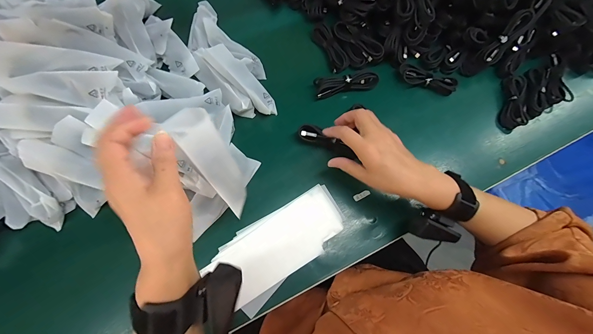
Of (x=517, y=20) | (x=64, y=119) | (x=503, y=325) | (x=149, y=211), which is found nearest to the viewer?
(x=149, y=211)

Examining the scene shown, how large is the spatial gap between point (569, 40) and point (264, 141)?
2.078 feet

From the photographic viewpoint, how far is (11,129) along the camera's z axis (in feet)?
1.177

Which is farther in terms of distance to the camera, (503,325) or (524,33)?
(524,33)

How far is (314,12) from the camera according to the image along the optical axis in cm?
52.8

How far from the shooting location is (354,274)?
420 millimetres

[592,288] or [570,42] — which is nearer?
[592,288]

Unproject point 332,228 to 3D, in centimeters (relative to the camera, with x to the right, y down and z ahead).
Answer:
(5.6, 9.6, 40.4)

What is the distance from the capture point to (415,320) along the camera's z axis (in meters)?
0.249

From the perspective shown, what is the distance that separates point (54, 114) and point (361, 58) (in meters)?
0.500

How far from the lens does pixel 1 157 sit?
1.270ft

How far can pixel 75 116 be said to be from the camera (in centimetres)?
36.1

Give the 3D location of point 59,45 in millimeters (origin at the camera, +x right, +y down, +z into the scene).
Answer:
(-357, -183, 392)

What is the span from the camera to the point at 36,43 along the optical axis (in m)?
0.384

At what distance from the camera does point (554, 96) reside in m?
0.502

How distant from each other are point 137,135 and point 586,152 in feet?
5.419

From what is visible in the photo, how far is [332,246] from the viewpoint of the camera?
15.92 inches

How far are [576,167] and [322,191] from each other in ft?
4.693

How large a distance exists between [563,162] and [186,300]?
163.6 centimetres

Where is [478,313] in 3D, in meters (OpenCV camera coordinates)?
(0.170, 0.137, 0.243)

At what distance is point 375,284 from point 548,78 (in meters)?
0.528

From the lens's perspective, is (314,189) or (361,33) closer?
(314,189)

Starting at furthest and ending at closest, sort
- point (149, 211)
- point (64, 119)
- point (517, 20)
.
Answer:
1. point (517, 20)
2. point (64, 119)
3. point (149, 211)
